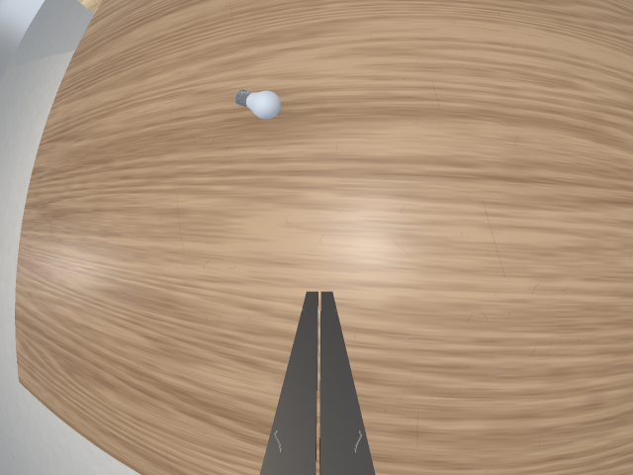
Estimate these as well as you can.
| the spot at pixel x=610, y=301 vs the spot at pixel x=173, y=92 nearer | the spot at pixel x=610, y=301 |
| the bulb at x=259, y=103 depth from viewpoint | 0.226 m |
| real distance the bulb at x=259, y=103 to the spot at pixel x=52, y=265 | 0.335 m |
| camera-to-spot at pixel x=59, y=413 distance | 0.280 m |
| the spot at pixel x=286, y=225 range from camera | 0.231 m |
